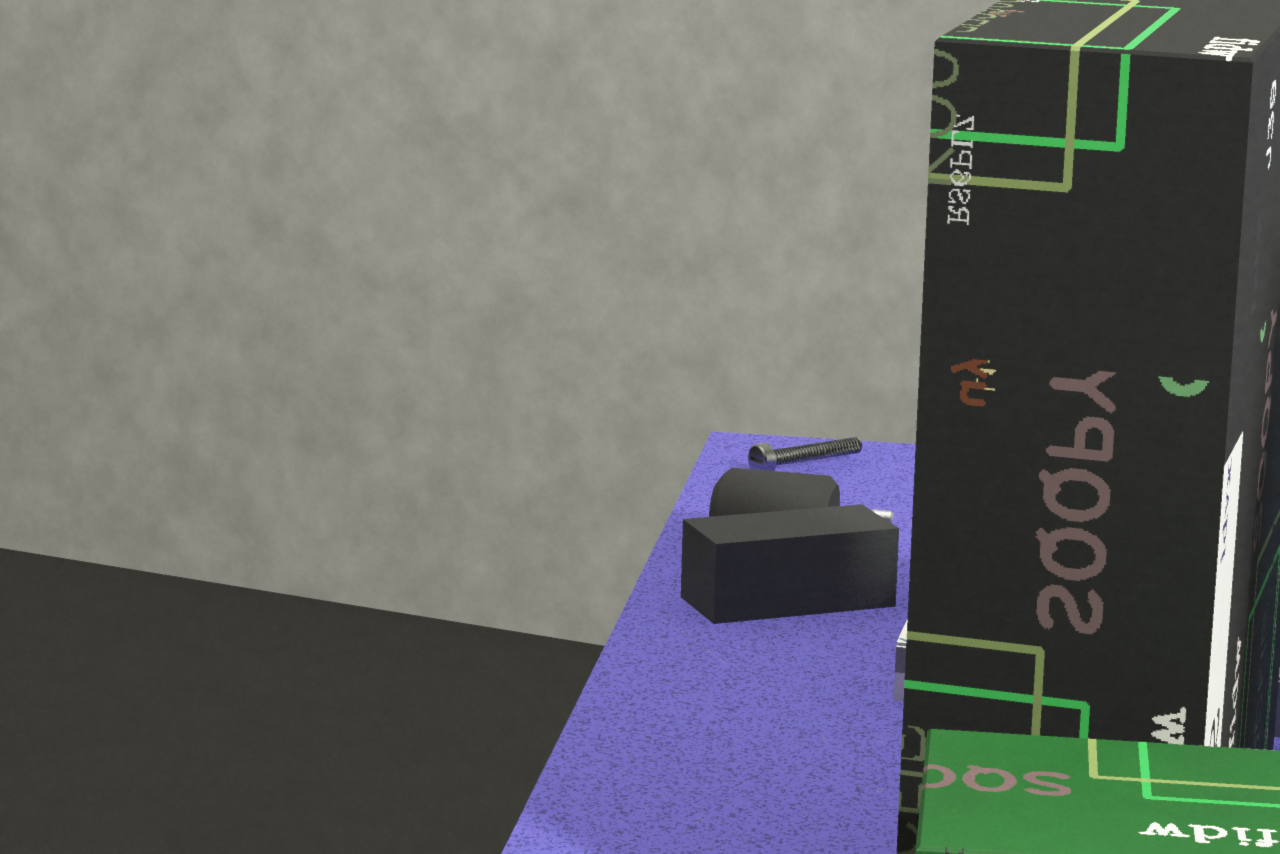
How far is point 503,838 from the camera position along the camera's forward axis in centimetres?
322.8

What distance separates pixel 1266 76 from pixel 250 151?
322.7 cm

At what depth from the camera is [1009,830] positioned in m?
0.62

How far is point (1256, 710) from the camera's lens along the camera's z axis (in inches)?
31.44

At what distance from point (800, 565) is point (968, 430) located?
311 millimetres

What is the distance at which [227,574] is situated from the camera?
3992 millimetres

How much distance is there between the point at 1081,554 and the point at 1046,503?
1.3 centimetres

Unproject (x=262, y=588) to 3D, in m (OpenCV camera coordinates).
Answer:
(-0.453, 0.194, 3.976)

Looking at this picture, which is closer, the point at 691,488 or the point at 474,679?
the point at 691,488

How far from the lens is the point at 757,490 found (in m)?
1.05

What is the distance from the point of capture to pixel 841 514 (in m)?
1.02

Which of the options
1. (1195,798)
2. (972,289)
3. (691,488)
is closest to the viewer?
(1195,798)

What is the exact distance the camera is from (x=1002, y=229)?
2.230ft

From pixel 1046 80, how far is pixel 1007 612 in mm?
113

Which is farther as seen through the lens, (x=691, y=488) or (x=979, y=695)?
(x=691, y=488)

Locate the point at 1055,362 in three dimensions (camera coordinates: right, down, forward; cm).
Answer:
(8.6, -1.3, 68.3)

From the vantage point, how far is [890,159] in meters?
3.53
